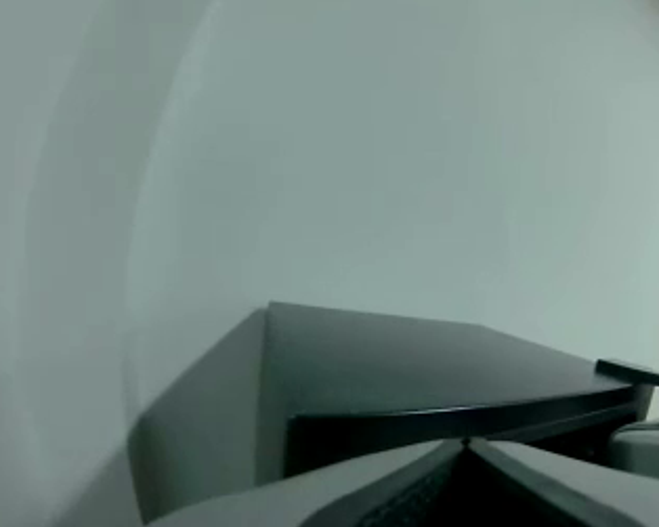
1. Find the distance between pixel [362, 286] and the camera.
503 millimetres
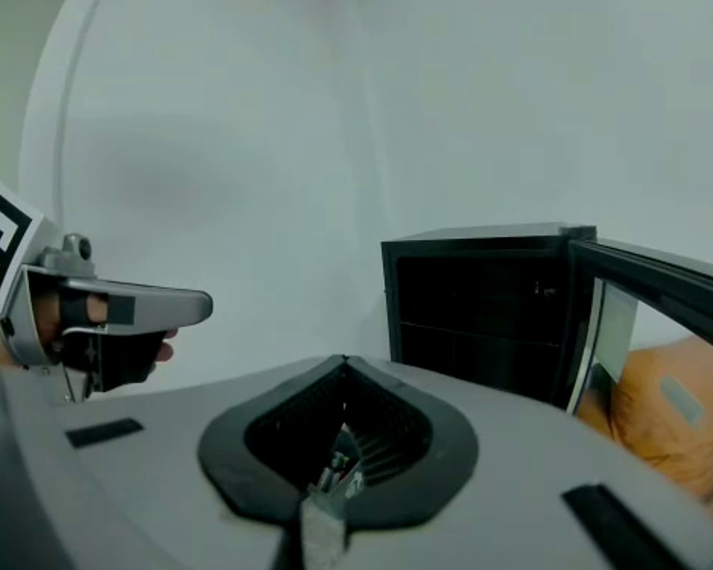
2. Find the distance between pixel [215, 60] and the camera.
407 millimetres
